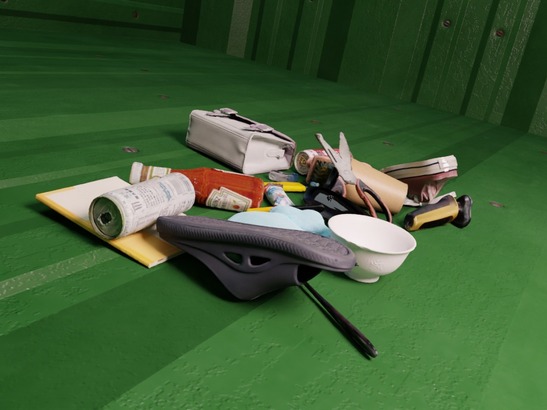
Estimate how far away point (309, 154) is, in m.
1.147
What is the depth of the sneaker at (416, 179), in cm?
107.3
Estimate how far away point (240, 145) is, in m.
1.101
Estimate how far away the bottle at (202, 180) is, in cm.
85.6
